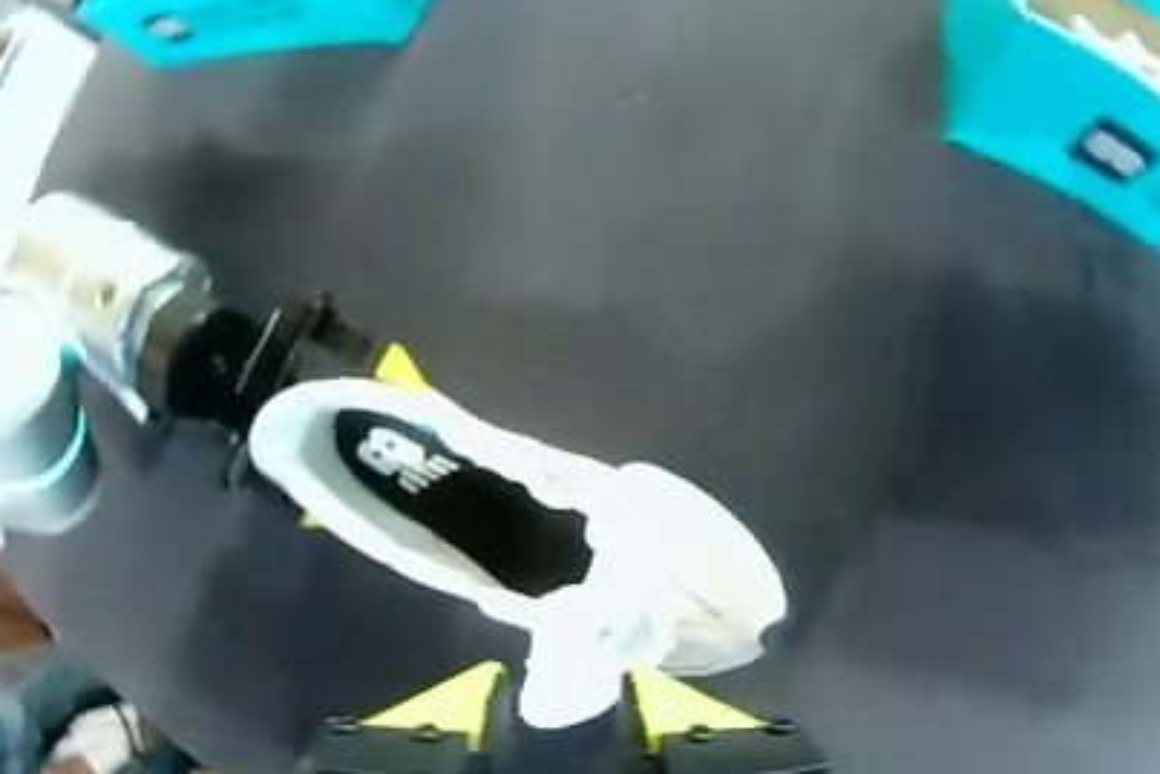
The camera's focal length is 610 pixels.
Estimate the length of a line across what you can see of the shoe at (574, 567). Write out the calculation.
Physical span ≈ 21.9 cm
Endpoints: (373, 381), (690, 674)
Span in the image = √((690 − 373)² + (674 − 381)²) = 432 px
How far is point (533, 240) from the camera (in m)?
0.369
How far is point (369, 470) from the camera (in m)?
0.342
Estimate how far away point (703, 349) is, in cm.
34.4
